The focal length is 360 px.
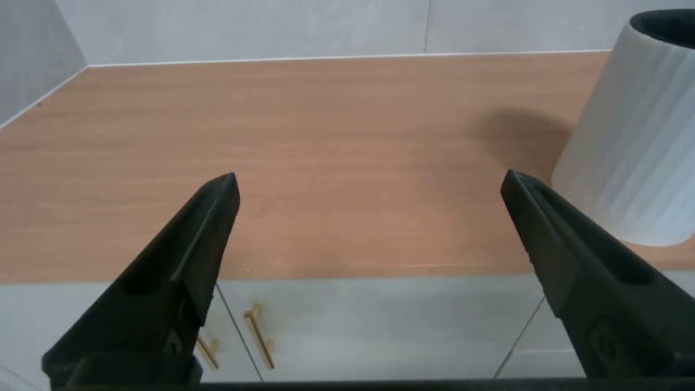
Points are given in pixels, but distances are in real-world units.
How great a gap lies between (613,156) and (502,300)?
7.40 inches

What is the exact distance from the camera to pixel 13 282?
1.140ft

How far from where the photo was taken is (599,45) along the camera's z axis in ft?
2.567

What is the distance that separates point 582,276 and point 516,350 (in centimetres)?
51.6

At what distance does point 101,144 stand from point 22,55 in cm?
30.8

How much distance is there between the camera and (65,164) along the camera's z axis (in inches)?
19.58

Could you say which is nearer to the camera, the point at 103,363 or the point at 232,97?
the point at 103,363

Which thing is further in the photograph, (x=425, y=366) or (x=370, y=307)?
(x=425, y=366)

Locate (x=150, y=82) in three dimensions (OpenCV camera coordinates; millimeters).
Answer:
(-407, -243, 716)

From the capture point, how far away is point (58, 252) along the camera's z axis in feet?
1.229

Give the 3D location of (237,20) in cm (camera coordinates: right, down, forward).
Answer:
(-23.2, -38.0, 73.4)

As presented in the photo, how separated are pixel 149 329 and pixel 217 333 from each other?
41.6 centimetres

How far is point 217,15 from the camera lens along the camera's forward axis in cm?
72.6

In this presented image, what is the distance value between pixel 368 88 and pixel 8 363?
0.720 metres

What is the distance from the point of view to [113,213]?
418mm

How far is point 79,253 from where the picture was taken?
0.372 meters

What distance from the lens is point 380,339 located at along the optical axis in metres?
0.467

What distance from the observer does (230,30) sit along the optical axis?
74.8 centimetres

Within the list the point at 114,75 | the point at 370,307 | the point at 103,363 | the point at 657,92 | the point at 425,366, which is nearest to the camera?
the point at 103,363

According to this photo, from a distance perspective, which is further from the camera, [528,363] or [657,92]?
[528,363]

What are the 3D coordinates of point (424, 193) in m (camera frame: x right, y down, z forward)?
(0.095, -0.007, 0.433)

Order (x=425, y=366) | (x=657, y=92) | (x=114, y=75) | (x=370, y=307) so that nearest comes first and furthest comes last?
(x=657, y=92) < (x=370, y=307) < (x=425, y=366) < (x=114, y=75)

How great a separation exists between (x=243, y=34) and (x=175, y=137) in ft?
1.107
